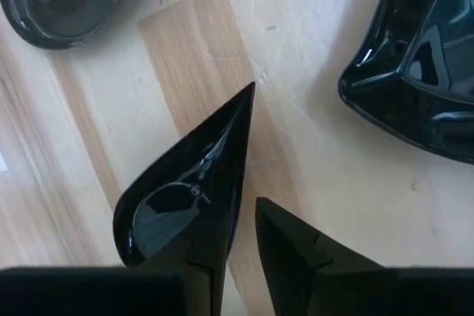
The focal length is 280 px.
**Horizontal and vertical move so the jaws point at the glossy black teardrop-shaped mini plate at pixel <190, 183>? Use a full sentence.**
To face the glossy black teardrop-shaped mini plate at pixel <190, 183> head-on, the hand should translate 2.0 cm to the left and 0.7 cm up.

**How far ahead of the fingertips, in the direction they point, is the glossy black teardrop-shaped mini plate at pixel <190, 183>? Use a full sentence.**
Measured along the approach axis, the fingertips are short of the glossy black teardrop-shaped mini plate at pixel <190, 183> by 0.6 cm.

